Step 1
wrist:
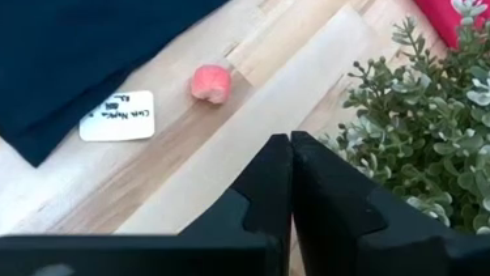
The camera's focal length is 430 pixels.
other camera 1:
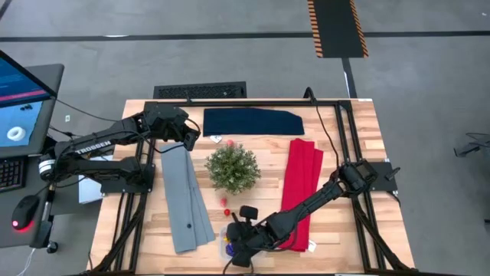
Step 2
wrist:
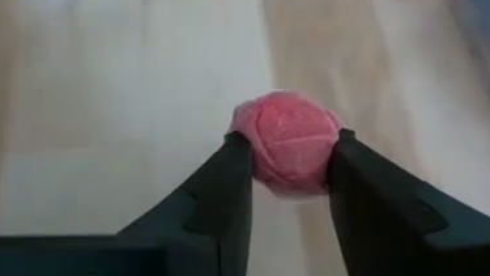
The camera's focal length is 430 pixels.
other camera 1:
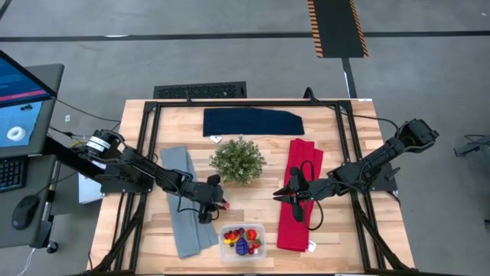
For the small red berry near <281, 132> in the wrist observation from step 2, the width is 0.025m.
